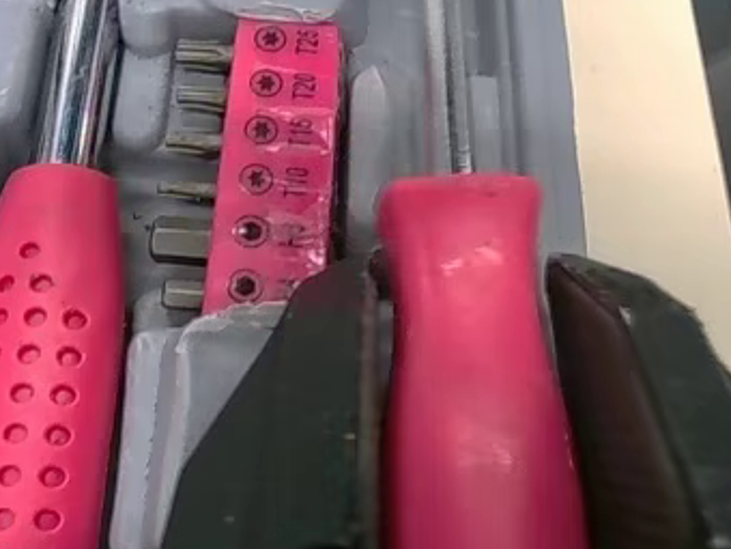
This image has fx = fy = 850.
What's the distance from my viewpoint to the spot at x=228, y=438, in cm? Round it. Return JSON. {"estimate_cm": 7}
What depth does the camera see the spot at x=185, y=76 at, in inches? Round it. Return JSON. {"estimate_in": 5}
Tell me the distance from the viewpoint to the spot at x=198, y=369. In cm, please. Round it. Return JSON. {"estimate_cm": 11}
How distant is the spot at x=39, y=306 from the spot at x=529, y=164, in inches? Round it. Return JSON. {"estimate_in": 3}
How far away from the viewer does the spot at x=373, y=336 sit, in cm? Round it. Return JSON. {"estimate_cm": 8}
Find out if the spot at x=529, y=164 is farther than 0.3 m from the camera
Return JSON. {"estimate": false}
